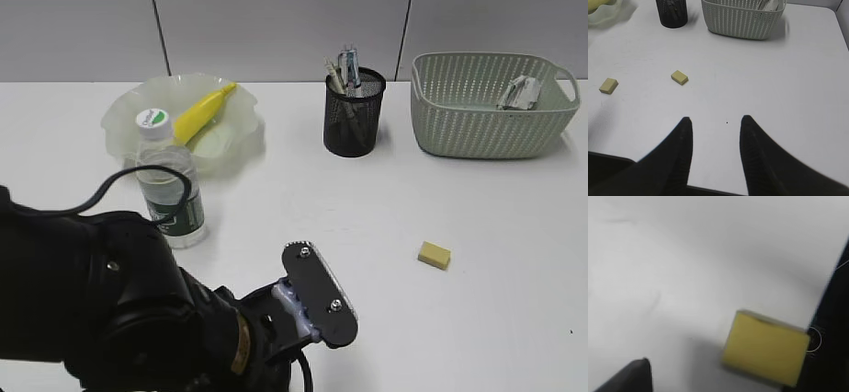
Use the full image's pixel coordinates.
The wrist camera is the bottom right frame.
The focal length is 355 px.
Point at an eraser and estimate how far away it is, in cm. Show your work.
Position in the image: (766, 348)
Opposite edges: (728, 335), (803, 361)
Size in the image = √((803 − 728)² + (361 − 335)²) = 79 px
Actual size ≈ 3.1 cm
Depth = focal length × actual size / size in the image = 355 × 3.1 / 79 = 13.9 cm
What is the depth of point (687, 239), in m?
0.15
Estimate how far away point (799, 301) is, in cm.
15.2
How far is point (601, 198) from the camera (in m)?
0.15
